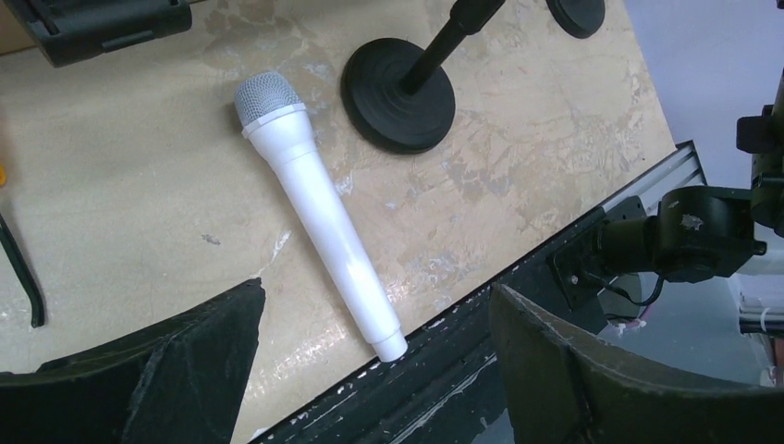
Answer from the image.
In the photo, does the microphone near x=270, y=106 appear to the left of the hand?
yep
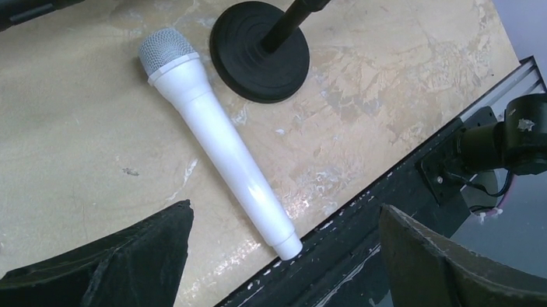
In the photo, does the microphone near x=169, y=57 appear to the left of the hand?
yep
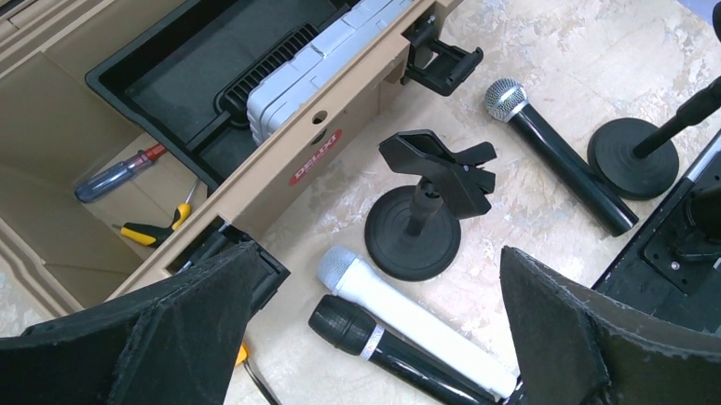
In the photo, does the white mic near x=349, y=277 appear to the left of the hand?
yep
